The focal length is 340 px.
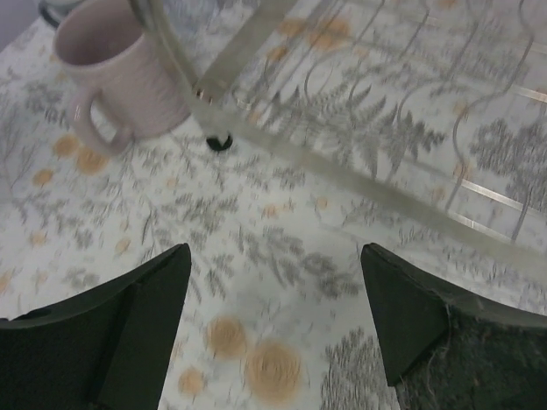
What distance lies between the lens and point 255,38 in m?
0.278

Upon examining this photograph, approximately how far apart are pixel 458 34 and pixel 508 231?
194 millimetres

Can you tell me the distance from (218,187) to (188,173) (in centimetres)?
3.4

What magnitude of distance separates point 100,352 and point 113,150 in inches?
10.19

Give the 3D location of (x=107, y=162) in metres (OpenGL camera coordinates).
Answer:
(-0.160, 0.041, -0.332)

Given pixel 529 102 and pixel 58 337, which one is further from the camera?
pixel 529 102

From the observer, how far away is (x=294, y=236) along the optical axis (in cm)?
26.5

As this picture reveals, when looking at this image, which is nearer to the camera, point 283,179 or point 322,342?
point 322,342

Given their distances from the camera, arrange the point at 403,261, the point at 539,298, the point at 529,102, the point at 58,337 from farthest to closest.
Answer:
the point at 529,102, the point at 539,298, the point at 403,261, the point at 58,337

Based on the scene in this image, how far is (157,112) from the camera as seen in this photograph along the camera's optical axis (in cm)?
30.9

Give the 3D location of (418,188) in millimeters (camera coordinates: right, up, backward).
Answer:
(112, 12, -262)

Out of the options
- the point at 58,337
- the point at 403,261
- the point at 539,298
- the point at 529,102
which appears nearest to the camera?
the point at 58,337

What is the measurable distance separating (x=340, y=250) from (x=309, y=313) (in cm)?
5.0

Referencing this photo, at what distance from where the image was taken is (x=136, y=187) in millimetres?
314

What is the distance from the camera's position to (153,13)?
0.646 ft

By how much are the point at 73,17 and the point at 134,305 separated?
307mm

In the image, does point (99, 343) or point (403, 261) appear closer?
point (99, 343)

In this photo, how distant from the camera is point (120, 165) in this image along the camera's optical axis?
32.7 cm

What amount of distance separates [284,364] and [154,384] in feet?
0.461

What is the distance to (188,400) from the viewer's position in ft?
0.760

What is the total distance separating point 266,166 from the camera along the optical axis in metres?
0.296

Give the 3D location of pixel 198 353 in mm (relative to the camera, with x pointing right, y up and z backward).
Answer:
(-54, -106, -243)

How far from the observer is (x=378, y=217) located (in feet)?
0.850
